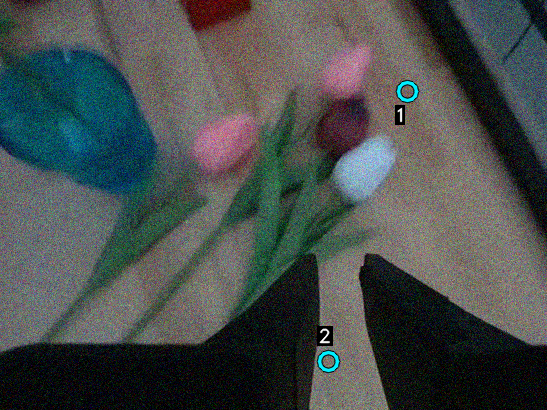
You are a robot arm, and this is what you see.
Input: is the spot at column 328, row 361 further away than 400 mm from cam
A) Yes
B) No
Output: B
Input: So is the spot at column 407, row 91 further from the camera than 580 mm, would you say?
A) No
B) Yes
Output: A
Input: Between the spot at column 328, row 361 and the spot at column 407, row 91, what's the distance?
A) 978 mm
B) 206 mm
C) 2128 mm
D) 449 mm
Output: B
